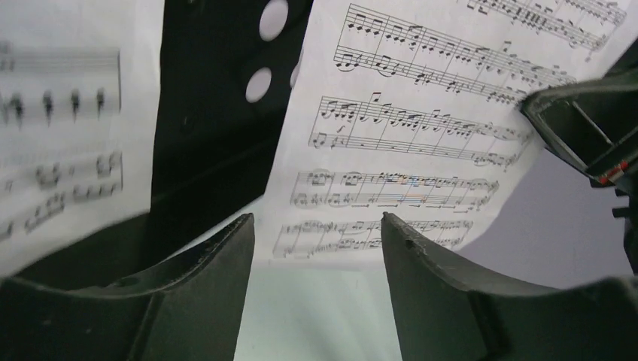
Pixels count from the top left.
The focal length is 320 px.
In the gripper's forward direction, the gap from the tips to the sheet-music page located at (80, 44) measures 0.013 metres.
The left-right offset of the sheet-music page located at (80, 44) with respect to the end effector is 0.073 metres left.
